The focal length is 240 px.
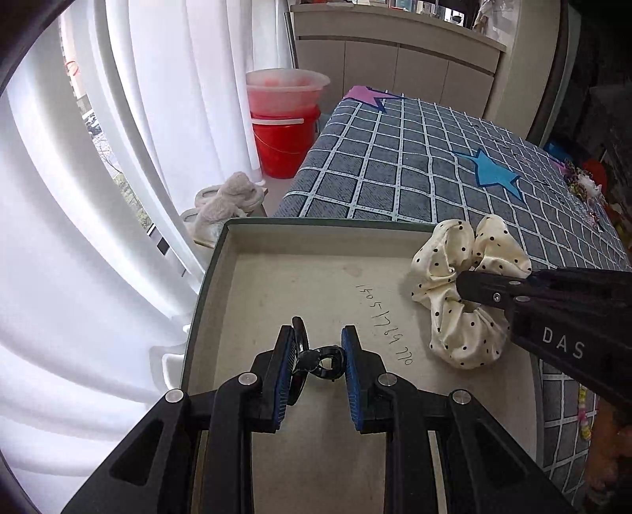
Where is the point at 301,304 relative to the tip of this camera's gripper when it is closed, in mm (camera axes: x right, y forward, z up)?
(-11, 29, 12)

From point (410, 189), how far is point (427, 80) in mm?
1331

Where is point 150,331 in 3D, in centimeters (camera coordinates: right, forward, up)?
(-43.2, 50.3, -15.8)

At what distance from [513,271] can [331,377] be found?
0.398 ft

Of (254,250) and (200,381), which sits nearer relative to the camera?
(200,381)

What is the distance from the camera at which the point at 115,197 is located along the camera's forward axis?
0.319 metres

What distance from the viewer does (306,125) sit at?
2.924 feet

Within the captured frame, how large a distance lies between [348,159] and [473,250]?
0.185 meters

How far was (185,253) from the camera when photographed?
646 millimetres

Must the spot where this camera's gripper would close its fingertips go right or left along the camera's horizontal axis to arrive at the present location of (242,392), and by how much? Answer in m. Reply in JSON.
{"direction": "left", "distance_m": 0.024}

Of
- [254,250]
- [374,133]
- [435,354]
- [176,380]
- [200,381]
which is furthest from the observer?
[176,380]

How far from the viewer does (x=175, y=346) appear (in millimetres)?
617

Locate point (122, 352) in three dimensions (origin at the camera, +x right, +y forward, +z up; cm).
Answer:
(-45.9, 40.9, -19.3)

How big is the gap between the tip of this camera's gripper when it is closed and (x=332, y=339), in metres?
0.020

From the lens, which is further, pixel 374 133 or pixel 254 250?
pixel 374 133

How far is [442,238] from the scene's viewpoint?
0.438 ft

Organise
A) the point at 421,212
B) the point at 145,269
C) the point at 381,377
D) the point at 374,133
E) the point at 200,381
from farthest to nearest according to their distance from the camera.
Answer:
the point at 145,269
the point at 374,133
the point at 421,212
the point at 200,381
the point at 381,377

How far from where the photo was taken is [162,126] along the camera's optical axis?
0.443m

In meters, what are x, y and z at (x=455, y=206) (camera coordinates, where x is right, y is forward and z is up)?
(0.145, 0.223, 0.068)

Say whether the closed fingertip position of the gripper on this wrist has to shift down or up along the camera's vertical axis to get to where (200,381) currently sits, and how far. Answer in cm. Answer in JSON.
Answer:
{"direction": "down", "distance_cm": 2.5}

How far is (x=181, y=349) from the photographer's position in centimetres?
64.4

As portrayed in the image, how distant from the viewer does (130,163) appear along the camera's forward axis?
35.8cm

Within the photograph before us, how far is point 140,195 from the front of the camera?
0.430m

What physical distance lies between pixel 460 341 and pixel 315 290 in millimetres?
102

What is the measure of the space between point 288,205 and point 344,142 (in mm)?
138

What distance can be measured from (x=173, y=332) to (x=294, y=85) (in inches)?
44.68

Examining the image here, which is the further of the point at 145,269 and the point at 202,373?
the point at 145,269
